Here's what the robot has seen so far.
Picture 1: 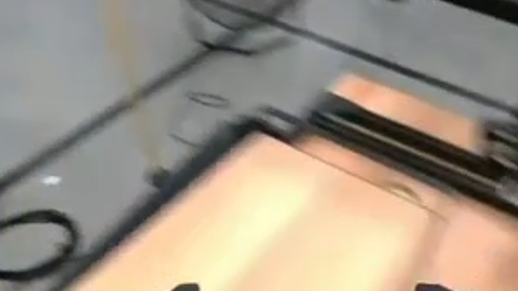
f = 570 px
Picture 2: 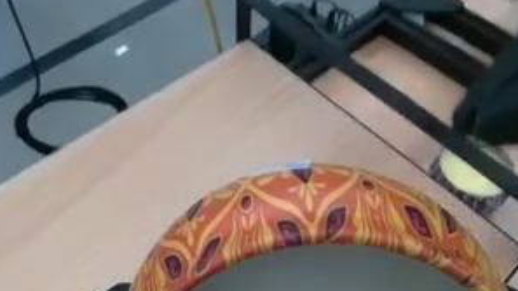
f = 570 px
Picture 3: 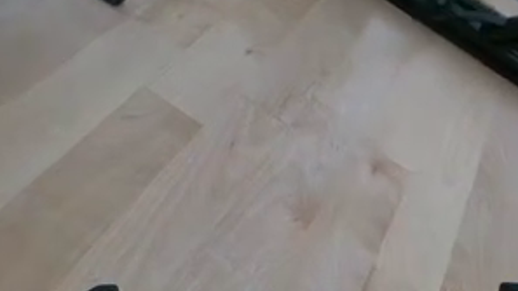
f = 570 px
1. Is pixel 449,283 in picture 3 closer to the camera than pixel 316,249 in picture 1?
Yes.
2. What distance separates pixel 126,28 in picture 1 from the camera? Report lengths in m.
2.97 m.
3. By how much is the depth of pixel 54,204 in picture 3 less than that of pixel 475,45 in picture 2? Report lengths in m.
0.26 m.
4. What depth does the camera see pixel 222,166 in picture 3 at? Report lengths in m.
0.36 m.
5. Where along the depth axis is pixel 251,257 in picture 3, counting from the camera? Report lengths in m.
0.32 m.
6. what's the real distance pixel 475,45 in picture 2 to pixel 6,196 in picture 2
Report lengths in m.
0.45 m.
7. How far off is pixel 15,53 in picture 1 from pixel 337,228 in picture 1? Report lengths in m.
2.59 m.
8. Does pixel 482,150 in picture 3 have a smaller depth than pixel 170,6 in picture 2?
Yes.
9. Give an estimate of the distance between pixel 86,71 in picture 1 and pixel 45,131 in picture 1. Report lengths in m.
0.46 m.
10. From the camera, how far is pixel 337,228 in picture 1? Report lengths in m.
0.49 m.
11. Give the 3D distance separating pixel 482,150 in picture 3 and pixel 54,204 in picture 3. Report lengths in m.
0.34 m.
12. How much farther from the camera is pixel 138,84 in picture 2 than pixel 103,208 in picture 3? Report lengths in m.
1.47 m.
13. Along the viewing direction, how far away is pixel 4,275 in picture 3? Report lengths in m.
0.26 m.
